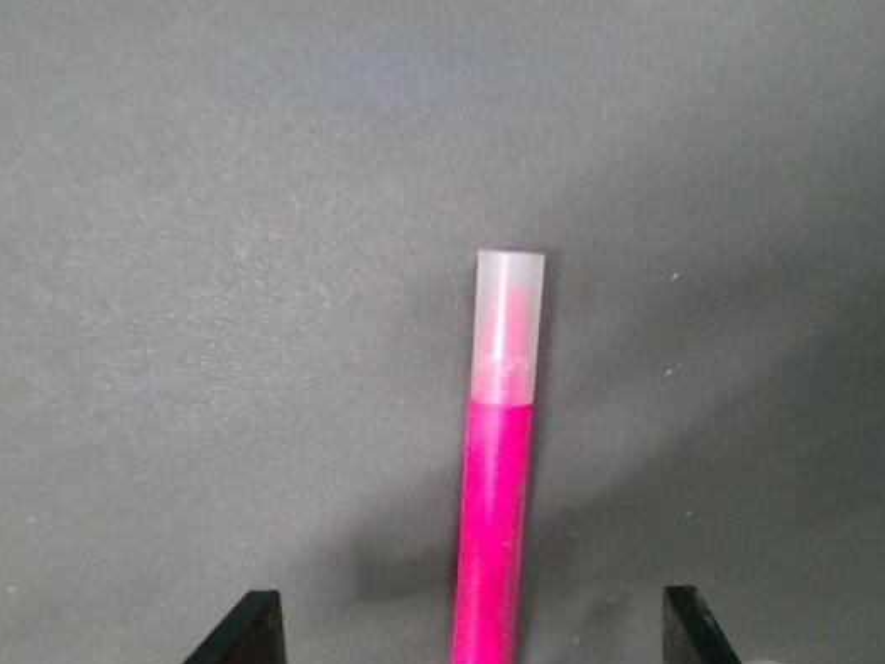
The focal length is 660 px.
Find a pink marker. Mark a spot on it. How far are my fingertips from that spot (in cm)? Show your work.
Where the fingertips would meet: at (475, 631), depth ~ 16.4 cm
Pink marker: at (497, 563), depth ~ 16.2 cm
Forward = object depth - fingertip depth = 16.2 - 16.4 = -0.2 cm
Right of the fingertips ~ 0.5 cm
Down from the fingertips ~ -1.8 cm
Distance = sqrt(forward**2 + right**2 + down**2) = sqrt((-0.2)**2 + 0.5**2 + (-1.8)**2) = 1.9 cm
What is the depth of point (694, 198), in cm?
16.0
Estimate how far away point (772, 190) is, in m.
0.160
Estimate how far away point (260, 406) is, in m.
0.165
